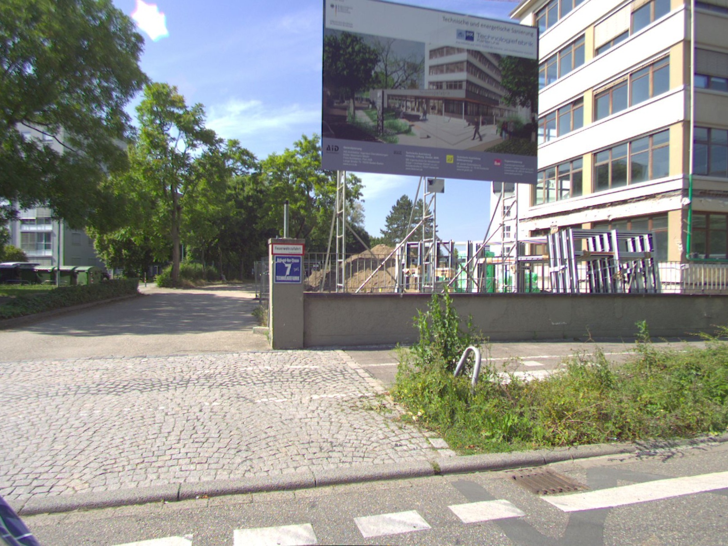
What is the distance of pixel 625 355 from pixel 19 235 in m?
67.8

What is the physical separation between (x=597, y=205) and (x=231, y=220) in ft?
90.0

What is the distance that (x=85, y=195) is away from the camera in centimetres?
1720

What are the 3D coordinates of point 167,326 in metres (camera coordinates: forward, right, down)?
(11.45, -5.04, 1.32)

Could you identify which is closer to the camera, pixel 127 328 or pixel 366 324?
pixel 366 324

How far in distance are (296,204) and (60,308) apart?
67.2ft

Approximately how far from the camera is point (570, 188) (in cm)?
3623

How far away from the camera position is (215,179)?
37.3 metres

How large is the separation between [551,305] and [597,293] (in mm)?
1175

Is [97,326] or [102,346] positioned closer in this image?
[102,346]

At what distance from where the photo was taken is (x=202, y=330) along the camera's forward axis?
1070cm

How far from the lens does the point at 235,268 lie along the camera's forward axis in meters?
54.9

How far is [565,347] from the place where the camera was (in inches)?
339

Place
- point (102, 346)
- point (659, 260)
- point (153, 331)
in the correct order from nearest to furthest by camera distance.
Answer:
point (102, 346) → point (153, 331) → point (659, 260)

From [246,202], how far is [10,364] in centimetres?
3930

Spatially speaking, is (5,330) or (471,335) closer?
(471,335)

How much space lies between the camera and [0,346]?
8010mm

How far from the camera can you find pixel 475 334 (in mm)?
5320

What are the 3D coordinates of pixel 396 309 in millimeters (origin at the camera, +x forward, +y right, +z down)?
(8847, 631, 678)

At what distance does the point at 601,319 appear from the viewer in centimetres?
1019

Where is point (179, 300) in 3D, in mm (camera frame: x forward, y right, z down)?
(22472, -9316, 1329)

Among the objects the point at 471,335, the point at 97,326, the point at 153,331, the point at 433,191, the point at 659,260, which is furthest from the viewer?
the point at 659,260

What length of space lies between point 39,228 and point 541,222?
57945 mm
